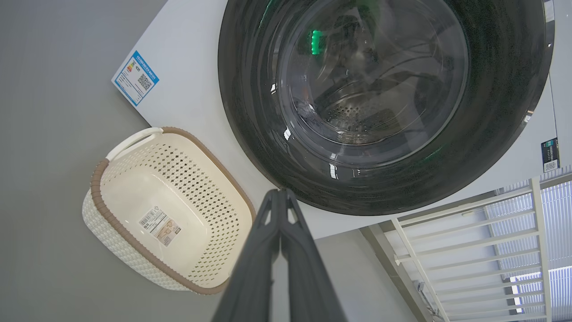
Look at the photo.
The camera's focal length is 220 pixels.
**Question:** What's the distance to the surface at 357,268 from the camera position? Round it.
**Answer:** approximately 47 inches

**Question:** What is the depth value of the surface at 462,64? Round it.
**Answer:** approximately 12 inches

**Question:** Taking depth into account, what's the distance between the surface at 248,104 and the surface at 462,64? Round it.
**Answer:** approximately 13 inches

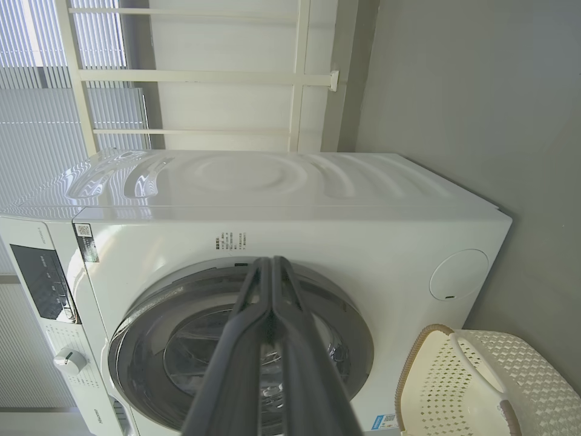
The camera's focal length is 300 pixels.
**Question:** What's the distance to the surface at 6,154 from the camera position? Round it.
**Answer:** approximately 40 inches

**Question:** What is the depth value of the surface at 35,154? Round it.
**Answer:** approximately 41 inches

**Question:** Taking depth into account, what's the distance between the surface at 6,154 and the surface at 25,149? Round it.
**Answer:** approximately 3 inches

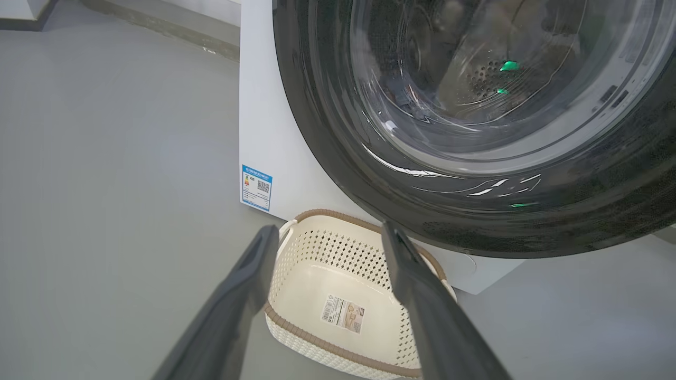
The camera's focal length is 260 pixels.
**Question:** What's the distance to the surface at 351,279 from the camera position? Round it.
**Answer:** approximately 21 inches

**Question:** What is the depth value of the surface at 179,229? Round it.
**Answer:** approximately 20 inches

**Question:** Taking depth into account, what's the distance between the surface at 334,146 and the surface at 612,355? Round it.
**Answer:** approximately 32 inches

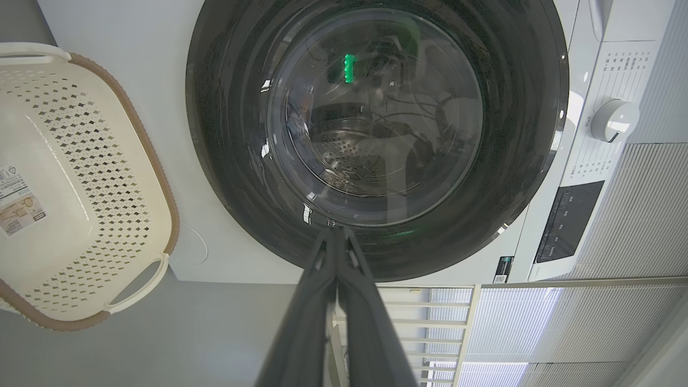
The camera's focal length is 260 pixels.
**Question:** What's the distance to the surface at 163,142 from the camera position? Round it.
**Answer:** approximately 15 inches

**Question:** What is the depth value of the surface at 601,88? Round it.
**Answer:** approximately 11 inches

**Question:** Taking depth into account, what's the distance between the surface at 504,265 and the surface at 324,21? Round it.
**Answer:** approximately 17 inches

